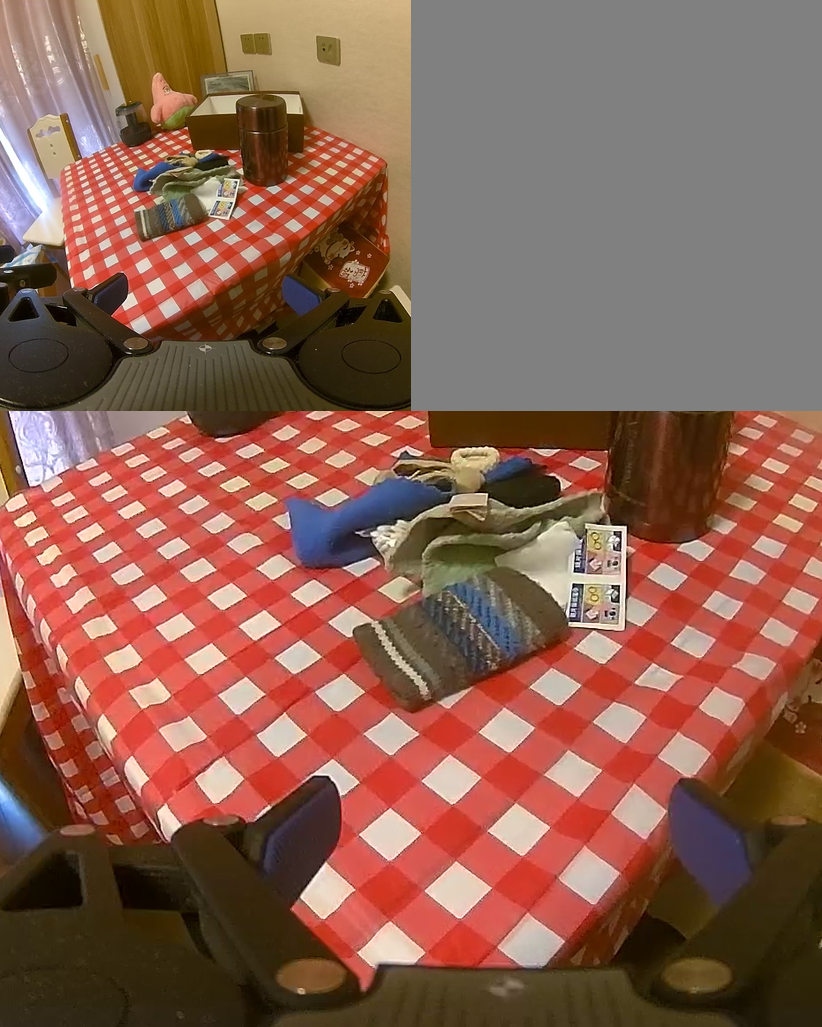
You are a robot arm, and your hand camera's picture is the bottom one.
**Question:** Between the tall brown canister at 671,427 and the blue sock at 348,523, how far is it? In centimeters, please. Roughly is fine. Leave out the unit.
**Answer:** 29

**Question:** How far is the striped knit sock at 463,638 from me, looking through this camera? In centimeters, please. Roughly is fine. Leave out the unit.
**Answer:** 48

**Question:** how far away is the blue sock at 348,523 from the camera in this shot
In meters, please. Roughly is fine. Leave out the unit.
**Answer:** 0.55

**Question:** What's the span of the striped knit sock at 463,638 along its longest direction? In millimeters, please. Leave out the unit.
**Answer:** 146

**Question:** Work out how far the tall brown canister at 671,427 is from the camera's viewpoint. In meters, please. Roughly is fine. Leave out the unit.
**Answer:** 0.52

